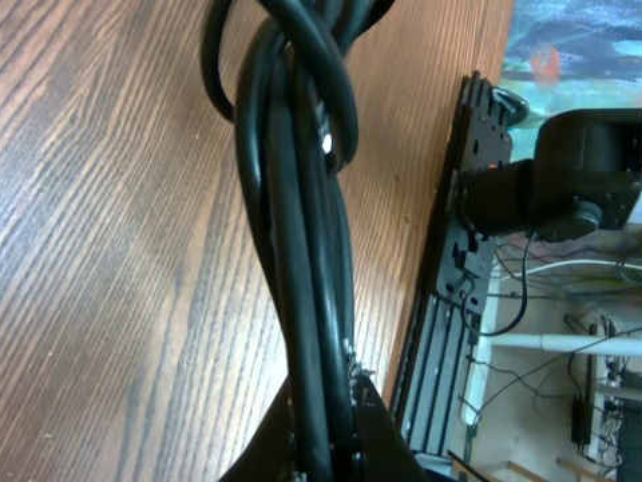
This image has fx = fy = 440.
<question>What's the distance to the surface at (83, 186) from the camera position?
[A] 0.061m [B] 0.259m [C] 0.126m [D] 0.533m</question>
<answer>[B] 0.259m</answer>
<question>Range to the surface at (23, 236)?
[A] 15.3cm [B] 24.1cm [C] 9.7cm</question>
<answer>[B] 24.1cm</answer>
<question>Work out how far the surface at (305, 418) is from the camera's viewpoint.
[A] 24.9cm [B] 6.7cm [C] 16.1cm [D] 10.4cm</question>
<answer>[B] 6.7cm</answer>
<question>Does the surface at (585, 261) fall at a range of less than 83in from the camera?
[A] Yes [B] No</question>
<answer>[A] Yes</answer>
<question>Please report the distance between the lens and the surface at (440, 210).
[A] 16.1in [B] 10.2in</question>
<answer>[A] 16.1in</answer>
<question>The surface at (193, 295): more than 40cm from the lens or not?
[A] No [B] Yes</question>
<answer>[A] No</answer>
